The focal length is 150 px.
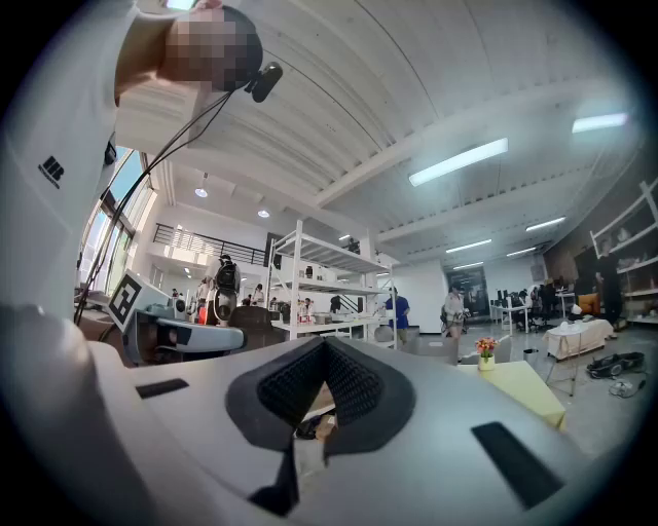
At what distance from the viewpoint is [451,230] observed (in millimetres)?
3444

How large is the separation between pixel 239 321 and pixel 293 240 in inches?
38.13

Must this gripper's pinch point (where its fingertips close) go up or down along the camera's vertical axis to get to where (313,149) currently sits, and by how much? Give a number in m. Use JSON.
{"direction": "up", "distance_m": 1.484}

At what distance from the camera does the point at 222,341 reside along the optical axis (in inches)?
5.56

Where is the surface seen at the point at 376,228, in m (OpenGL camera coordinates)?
(1.249, 0.813, -3.658)

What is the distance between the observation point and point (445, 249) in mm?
4369

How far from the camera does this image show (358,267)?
2.77m

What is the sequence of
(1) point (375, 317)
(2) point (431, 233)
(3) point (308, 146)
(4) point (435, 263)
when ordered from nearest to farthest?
(3) point (308, 146)
(1) point (375, 317)
(2) point (431, 233)
(4) point (435, 263)

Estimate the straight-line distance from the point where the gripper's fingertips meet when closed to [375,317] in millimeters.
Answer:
2373

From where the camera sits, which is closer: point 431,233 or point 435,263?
point 431,233

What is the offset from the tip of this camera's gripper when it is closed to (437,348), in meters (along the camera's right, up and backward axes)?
(0.680, -0.474, -0.636)

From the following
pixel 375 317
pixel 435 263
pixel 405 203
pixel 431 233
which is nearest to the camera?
pixel 375 317

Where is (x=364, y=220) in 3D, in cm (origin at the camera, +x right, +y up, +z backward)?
(86.2, 92.6, -335.0)

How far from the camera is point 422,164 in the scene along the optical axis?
5.785 ft

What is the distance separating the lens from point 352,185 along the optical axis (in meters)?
2.00

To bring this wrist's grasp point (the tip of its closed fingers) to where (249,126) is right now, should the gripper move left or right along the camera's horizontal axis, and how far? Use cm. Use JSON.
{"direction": "left", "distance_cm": 87.7}

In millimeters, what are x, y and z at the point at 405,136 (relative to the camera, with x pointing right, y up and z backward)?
(934, 1474, -1402)

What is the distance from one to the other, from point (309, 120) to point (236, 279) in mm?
2157

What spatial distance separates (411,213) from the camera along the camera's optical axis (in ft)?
9.62

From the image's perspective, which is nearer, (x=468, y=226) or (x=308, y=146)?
(x=308, y=146)

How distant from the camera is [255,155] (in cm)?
175.4

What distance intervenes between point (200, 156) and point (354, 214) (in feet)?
9.08

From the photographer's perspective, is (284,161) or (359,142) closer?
(359,142)

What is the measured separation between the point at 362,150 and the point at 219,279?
8.119 feet

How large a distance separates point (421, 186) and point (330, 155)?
61.33 inches

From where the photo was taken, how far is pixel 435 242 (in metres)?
4.26

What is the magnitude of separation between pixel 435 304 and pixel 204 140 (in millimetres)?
7866
